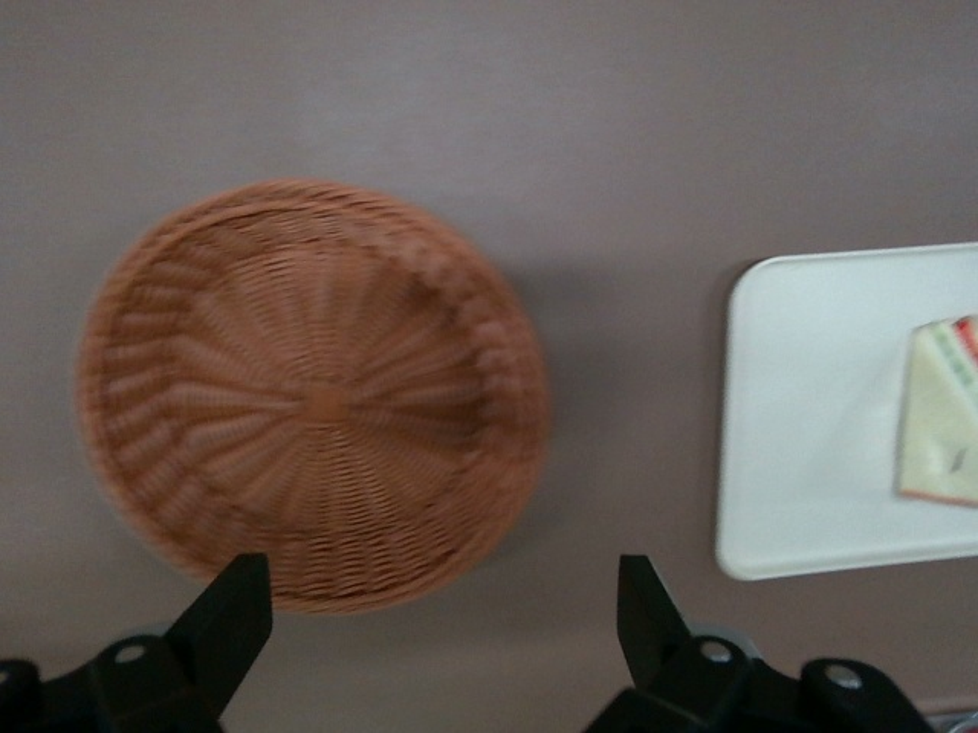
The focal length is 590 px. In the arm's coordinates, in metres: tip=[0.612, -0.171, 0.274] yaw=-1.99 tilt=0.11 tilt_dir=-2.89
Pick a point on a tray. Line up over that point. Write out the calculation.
Tray: at (809, 413)
Spot straight below the gripper: (447, 357)
Offset right in the image ≈ 0.280 m
Offset up in the image ≈ -0.056 m
Image right, in the arm's axes = (cos(yaw), sin(yaw)) = (cos(-1.99), sin(-1.99)) = (-0.407, -0.913)
Image up, in the arm's axes = (-sin(yaw), cos(yaw)) = (0.913, -0.407)
Move = offset right × image right + offset up × image up = 0.280 × (-0.407, -0.913) + (-0.056) × (0.913, -0.407) = (-0.165, -0.233) m
Target = tip + move = (0.612, -0.171) + (-0.165, -0.233) = (0.447, -0.404) m
Length of the move = √((-0.165)² + (-0.233)²) = 0.286 m
Already lined up (within 0.02 m)? 0.286 ≥ 0.02, so no
